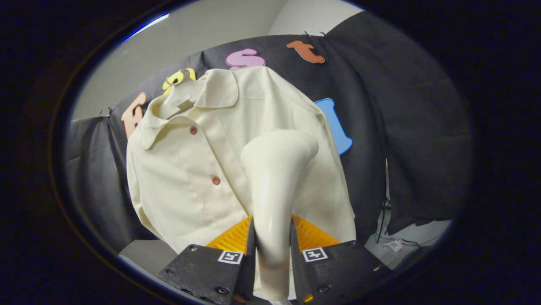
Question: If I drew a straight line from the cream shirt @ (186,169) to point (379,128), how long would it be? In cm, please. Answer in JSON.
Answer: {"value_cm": 83.8}

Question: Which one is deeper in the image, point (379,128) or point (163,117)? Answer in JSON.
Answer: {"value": "point (379,128)"}

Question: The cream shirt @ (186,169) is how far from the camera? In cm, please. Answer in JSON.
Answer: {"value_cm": 19.1}

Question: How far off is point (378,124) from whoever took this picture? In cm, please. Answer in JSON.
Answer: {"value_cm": 57.2}

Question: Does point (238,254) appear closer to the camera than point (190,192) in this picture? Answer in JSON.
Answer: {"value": true}

